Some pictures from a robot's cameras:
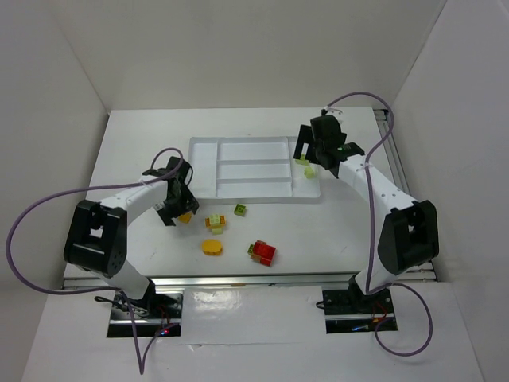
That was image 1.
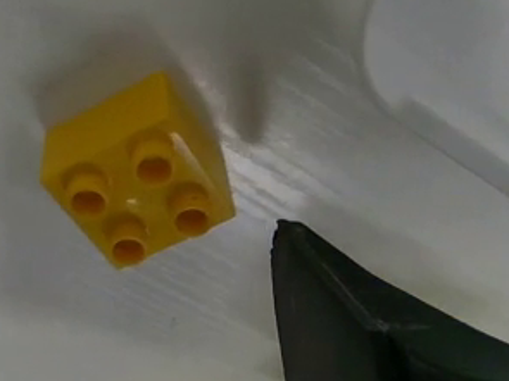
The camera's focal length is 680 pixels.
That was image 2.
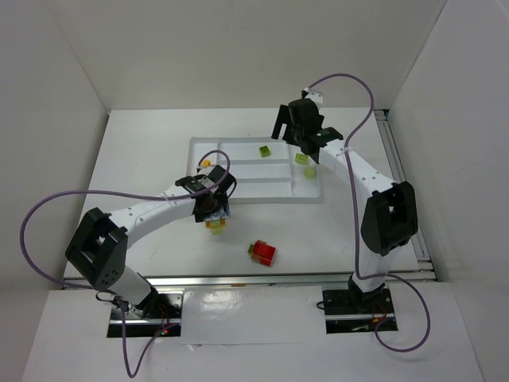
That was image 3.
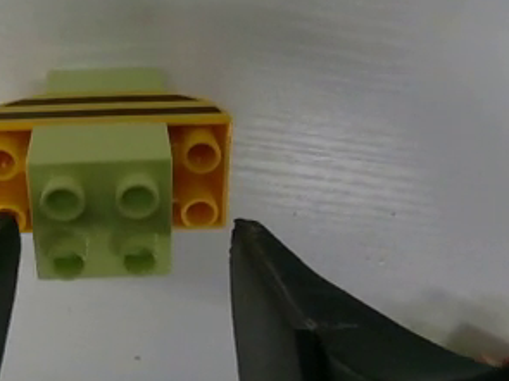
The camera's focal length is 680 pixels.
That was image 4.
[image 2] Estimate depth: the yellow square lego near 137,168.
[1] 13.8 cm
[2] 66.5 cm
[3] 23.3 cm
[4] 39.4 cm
1
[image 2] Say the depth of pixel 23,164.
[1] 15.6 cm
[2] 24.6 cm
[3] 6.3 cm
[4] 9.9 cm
1
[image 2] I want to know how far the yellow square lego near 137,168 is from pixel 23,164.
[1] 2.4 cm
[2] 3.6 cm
2
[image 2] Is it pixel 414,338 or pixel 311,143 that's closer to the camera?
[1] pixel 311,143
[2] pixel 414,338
2
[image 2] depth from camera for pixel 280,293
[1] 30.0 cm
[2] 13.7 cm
2
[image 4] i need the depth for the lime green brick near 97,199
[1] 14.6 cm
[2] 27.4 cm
1
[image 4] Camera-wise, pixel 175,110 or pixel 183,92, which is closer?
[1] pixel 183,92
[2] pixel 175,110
2
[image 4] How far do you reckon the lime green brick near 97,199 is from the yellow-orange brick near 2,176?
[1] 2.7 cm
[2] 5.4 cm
1
